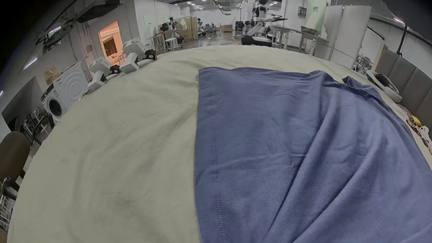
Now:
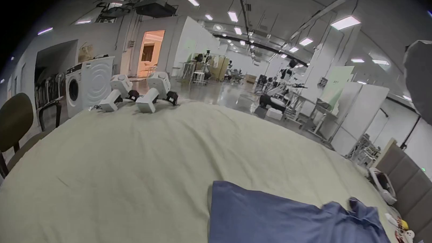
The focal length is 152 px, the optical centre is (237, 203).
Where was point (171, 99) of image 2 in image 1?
[151, 56]
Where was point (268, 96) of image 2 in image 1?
[250, 37]
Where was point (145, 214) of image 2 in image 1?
[146, 98]
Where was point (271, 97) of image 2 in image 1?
[252, 36]
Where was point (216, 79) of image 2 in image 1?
[191, 40]
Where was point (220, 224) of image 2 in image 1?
[209, 82]
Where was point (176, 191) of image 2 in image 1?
[169, 82]
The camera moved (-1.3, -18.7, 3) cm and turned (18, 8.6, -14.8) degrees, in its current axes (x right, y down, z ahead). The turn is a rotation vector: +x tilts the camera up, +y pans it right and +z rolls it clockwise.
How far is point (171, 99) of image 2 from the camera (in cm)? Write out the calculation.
Match in image 1: (151, 56)
Lens distortion: too large to triangulate
Depth by eye ~ 57.4 cm
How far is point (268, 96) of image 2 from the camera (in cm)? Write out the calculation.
Match in image 1: (250, 37)
Lens distortion: too large to triangulate
Depth by eye ~ 315.5 cm
